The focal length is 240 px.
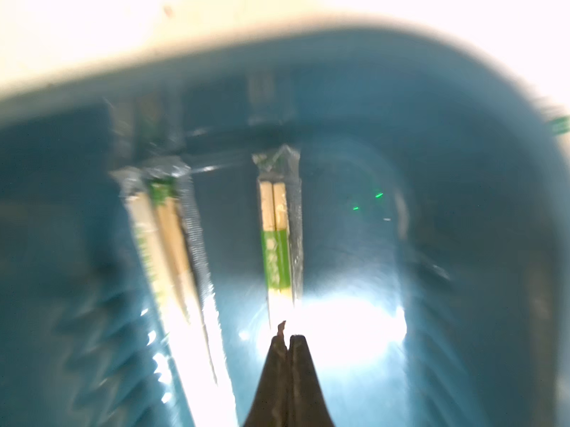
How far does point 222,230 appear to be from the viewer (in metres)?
0.12

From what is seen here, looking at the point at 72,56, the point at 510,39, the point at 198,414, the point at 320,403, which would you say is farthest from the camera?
the point at 198,414

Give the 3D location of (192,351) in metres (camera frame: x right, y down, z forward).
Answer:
(-0.049, 0.069, 0.128)

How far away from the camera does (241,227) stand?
0.12 meters

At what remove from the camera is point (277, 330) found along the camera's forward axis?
0.12m

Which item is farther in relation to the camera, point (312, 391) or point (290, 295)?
point (290, 295)

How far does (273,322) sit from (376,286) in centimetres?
5.4

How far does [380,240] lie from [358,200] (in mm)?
21

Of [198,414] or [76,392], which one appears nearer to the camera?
[76,392]

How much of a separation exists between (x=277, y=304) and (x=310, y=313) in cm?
1.8

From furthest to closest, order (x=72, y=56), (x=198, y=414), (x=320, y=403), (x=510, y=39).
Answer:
(x=198, y=414)
(x=72, y=56)
(x=510, y=39)
(x=320, y=403)

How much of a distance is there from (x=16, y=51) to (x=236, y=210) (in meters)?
0.12

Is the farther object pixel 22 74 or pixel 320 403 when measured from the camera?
pixel 22 74

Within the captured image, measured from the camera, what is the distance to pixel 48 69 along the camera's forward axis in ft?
0.38

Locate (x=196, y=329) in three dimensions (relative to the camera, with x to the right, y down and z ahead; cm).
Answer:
(-4.7, 5.7, 12.8)

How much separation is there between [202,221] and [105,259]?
48 mm

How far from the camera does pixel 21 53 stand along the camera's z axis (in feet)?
0.38

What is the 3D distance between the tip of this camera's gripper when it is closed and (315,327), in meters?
0.03

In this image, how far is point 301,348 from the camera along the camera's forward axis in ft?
0.27

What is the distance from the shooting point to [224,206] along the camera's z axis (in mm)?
118

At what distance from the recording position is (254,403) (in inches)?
2.48

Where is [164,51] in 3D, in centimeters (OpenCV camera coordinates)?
(-5.4, -6.9, 10.9)

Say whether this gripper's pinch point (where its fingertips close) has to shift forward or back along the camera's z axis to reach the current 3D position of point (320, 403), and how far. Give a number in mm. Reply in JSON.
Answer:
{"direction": "back", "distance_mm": 34}

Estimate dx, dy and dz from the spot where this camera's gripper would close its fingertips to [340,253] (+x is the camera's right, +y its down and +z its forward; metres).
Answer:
(0.025, -0.032, 0.021)

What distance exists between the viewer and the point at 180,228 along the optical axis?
12.1cm

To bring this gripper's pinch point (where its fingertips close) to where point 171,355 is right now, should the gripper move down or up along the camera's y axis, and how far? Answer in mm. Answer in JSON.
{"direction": "down", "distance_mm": 22}

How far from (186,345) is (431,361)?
0.401 feet
